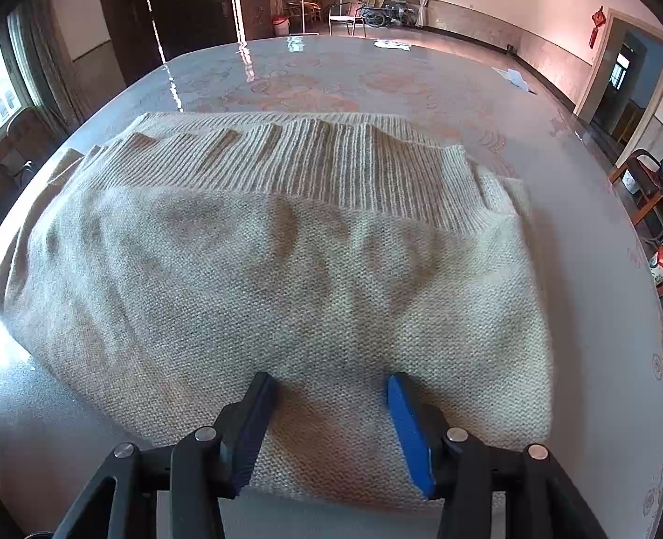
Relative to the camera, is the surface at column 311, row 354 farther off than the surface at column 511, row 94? nope
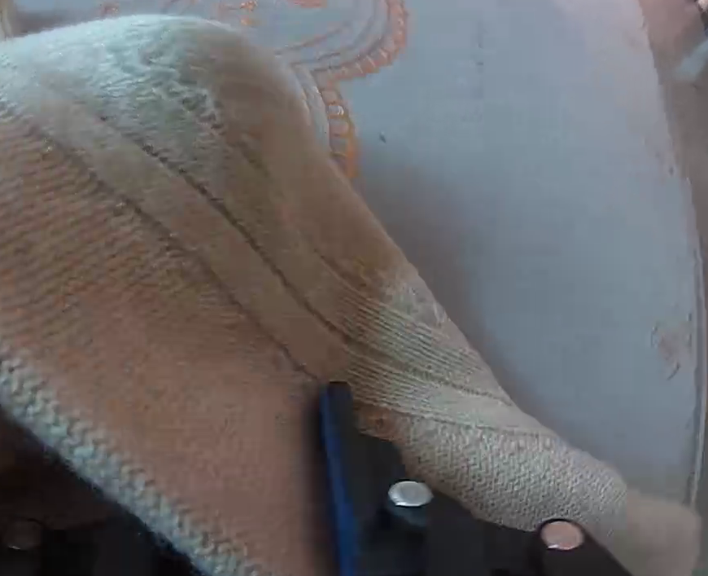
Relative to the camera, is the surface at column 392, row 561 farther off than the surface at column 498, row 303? nope
